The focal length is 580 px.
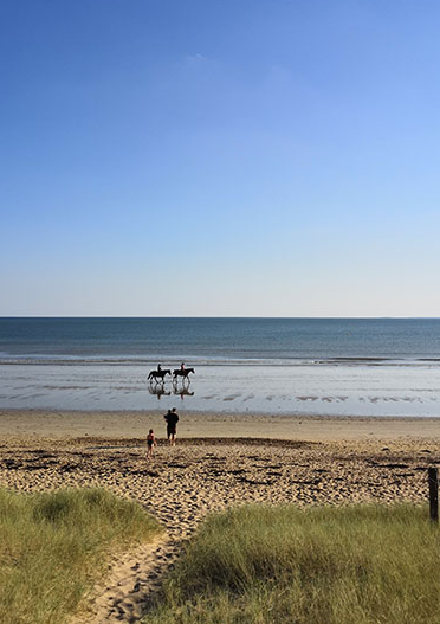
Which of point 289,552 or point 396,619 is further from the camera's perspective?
point 289,552

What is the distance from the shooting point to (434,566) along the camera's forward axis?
7.53 meters

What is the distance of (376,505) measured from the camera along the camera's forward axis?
12.3 meters

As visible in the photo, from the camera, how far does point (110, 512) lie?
11.5 metres

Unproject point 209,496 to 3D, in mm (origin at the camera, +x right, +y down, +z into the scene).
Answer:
(-273, 4723, 14940)

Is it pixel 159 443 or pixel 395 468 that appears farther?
pixel 159 443

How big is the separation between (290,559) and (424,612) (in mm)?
2308

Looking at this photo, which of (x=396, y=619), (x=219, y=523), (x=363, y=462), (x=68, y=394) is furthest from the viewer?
(x=68, y=394)

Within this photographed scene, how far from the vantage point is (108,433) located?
25.1 m

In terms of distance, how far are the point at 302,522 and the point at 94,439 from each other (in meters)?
14.8

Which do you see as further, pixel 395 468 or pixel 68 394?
pixel 68 394

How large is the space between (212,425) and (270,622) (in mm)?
21207

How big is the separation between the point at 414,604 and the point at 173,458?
1419 cm

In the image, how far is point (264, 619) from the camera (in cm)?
629

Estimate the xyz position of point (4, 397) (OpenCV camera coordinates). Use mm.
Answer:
(-13712, 5468, 36249)

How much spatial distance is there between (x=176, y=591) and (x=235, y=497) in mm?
7310

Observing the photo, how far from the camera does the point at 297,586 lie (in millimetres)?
7144

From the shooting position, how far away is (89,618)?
720 centimetres

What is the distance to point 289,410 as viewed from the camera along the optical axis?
32051mm

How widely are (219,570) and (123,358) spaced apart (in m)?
64.1

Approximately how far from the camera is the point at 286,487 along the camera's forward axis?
1611 cm

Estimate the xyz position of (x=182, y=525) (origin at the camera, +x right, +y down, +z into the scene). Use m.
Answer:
(-0.79, 4.44, 12.16)

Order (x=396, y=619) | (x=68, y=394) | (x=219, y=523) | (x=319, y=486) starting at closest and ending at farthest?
(x=396, y=619) < (x=219, y=523) < (x=319, y=486) < (x=68, y=394)
